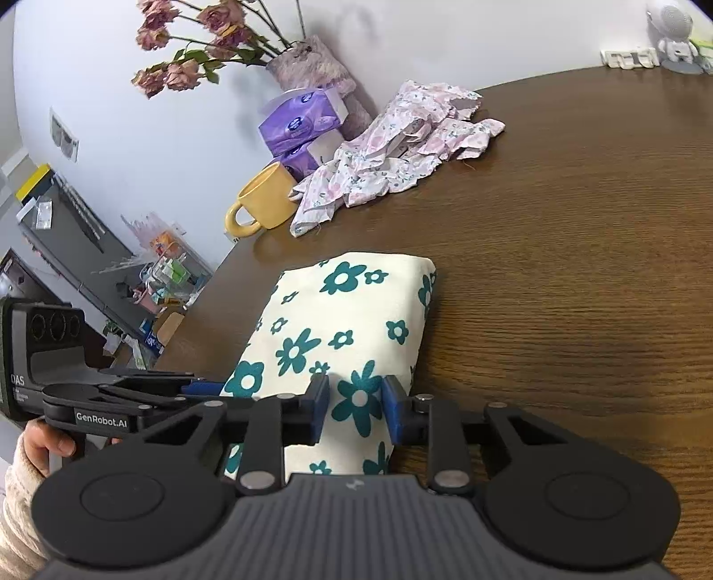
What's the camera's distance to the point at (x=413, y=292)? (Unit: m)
0.201
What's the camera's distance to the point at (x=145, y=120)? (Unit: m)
0.940
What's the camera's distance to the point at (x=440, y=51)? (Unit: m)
0.481
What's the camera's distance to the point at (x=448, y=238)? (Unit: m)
0.277
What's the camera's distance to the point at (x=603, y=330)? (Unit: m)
0.151
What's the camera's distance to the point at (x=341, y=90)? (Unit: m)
0.547
